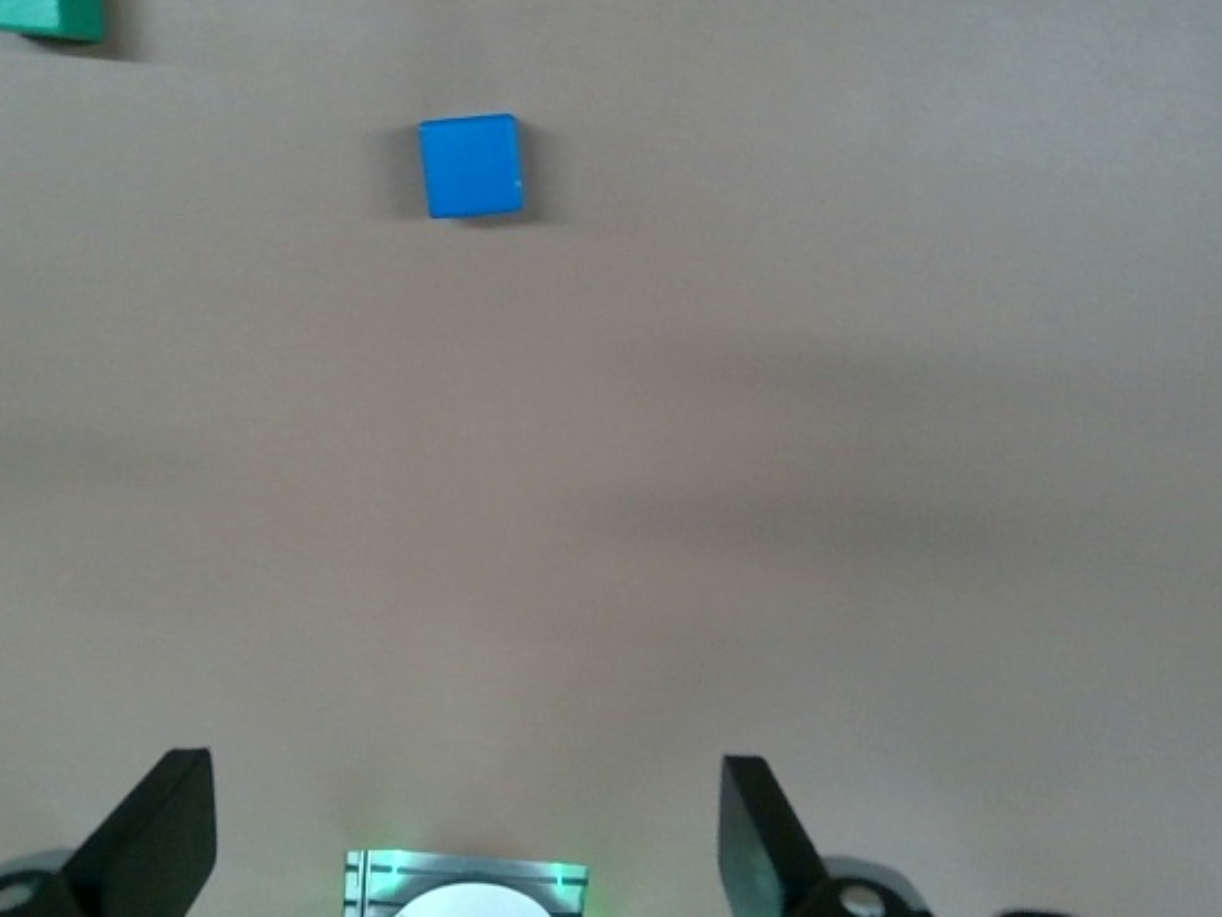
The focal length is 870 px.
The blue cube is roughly 54 mm across.
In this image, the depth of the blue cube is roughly 452 mm.
